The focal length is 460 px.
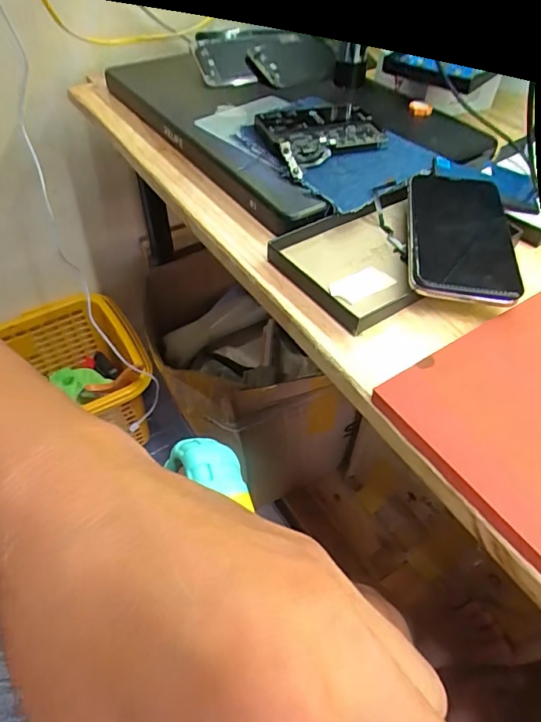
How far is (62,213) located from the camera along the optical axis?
0.746m

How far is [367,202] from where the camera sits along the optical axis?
0.356m

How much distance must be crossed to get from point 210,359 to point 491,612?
574 mm

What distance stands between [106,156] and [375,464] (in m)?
0.598

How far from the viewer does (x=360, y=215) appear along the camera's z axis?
0.362 m

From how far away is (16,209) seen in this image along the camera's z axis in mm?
671

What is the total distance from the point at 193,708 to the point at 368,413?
0.197m

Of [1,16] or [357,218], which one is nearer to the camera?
[357,218]

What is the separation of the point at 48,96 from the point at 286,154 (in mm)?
377

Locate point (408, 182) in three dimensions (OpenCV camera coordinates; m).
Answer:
(0.109, -0.141, 0.365)

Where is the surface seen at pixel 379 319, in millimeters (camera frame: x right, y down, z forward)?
(71, -27, 300)

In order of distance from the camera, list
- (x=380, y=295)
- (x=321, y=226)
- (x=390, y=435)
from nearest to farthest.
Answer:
(x=390, y=435) < (x=380, y=295) < (x=321, y=226)

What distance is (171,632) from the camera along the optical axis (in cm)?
9.1

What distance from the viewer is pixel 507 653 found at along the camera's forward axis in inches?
24.39

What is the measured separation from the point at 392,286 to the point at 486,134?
0.706 feet

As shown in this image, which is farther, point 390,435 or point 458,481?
point 390,435

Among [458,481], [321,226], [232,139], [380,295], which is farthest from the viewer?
[232,139]

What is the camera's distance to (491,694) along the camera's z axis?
2.017 feet

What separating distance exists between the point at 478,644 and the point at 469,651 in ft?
0.056

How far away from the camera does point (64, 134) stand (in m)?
0.626

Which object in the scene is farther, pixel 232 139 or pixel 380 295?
pixel 232 139

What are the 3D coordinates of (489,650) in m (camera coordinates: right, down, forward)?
(0.299, 0.394, 0.630)

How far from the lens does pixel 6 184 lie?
2.074ft
